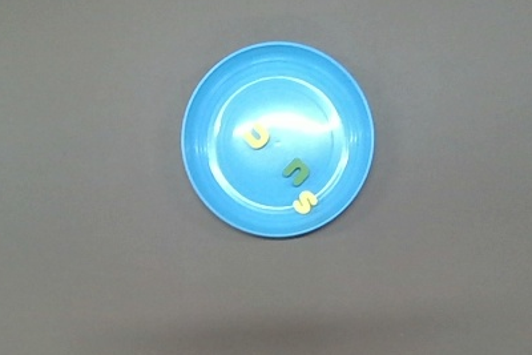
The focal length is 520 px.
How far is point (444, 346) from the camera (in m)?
0.565
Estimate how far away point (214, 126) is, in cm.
54.3
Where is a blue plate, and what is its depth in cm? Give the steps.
Position in the image: (278, 129)
Opposite edges: (209, 208), (346, 70)
Apparent span = √((346 − 209)² + (208 − 70)²) = 194 px
True span ≈ 19.7 cm
Distance from the camera = focal length × true span ÷ apparent span = 520 × 19.7 ÷ 194 = 52.8 cm
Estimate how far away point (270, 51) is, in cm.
52.4
